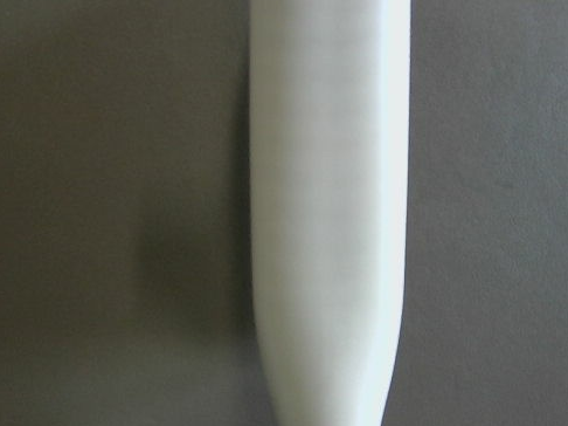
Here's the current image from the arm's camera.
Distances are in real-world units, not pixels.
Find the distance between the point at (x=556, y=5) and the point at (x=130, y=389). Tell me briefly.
I'd say 21.2cm.
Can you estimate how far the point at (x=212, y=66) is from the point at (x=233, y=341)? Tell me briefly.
Straight line: 10.2cm.
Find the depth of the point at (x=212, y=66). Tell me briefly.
Roughly 19.8cm.
